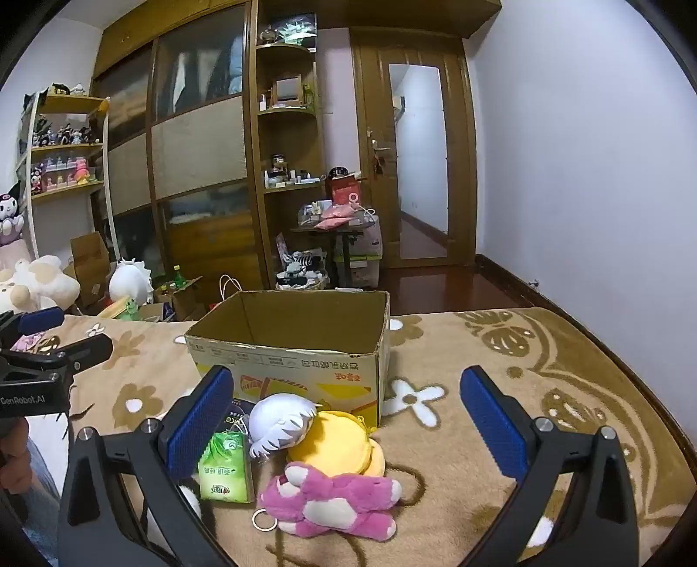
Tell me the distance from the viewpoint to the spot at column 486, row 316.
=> Somewhere near 18.7 inches.
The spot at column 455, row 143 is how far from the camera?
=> About 67.5 inches.
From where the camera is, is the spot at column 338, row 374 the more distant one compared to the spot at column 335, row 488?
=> yes
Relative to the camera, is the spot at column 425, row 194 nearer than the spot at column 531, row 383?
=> no
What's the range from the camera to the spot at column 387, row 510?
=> Looks like 7.1 inches.
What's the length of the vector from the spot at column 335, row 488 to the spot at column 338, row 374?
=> Roughly 4.4 inches in a straight line.
